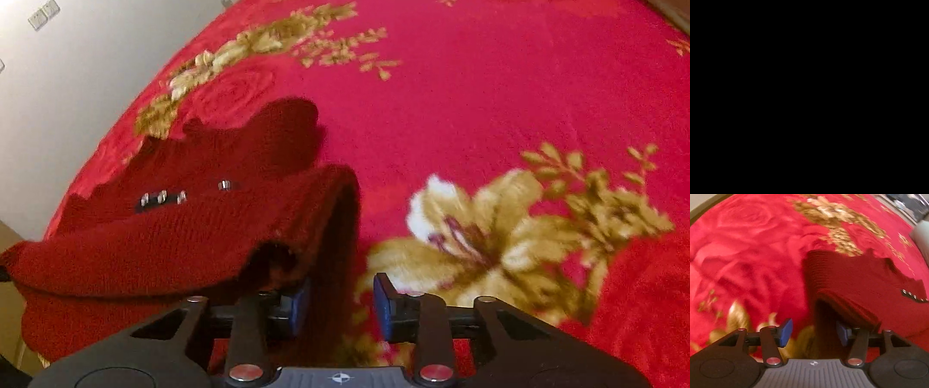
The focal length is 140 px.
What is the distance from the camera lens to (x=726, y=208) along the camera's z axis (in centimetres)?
28.7

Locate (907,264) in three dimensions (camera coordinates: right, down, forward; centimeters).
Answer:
(45.8, -12.5, 52.7)

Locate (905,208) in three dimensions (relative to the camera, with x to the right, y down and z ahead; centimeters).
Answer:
(148.9, -129.9, 149.3)

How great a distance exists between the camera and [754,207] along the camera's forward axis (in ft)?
1.047

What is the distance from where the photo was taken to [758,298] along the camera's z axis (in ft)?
0.676

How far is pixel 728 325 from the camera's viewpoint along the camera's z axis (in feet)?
0.560

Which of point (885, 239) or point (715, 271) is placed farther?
point (885, 239)

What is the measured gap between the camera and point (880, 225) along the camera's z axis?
0.652 meters

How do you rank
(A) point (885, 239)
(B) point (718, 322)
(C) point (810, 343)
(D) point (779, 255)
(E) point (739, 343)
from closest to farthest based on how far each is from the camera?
(E) point (739, 343) < (B) point (718, 322) < (C) point (810, 343) < (D) point (779, 255) < (A) point (885, 239)

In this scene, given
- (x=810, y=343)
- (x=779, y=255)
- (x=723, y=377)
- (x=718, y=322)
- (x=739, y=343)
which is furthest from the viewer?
(x=779, y=255)

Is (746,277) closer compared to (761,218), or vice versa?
(746,277)

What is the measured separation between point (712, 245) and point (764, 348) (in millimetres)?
251

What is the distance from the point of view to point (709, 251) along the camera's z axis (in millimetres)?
208

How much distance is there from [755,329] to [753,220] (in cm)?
25.8

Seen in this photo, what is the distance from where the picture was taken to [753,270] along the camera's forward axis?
22.6cm

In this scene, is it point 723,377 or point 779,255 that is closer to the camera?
point 723,377

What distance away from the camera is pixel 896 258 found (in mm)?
492

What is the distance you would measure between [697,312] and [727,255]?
11.6 centimetres

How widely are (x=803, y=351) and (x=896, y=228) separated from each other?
108.0cm

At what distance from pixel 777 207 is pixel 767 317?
1.081ft

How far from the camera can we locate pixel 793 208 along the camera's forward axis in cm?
38.3

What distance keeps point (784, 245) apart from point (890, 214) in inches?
51.65

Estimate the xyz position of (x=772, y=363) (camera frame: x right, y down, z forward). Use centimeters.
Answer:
(-1.8, 3.5, 5.9)
